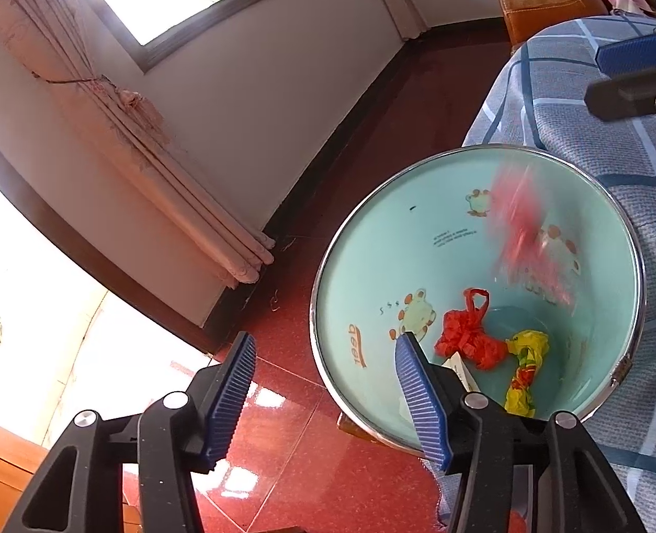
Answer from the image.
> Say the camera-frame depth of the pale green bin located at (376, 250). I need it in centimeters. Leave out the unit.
27.4
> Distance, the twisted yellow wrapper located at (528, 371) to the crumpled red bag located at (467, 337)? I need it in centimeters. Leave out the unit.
8.1
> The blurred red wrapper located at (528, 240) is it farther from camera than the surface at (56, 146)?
No.
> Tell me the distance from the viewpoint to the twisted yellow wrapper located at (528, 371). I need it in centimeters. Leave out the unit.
28.4
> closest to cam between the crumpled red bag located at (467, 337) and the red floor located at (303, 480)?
crumpled red bag
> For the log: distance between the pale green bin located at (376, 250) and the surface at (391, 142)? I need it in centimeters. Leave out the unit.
133.6
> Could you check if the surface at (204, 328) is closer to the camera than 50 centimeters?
No.
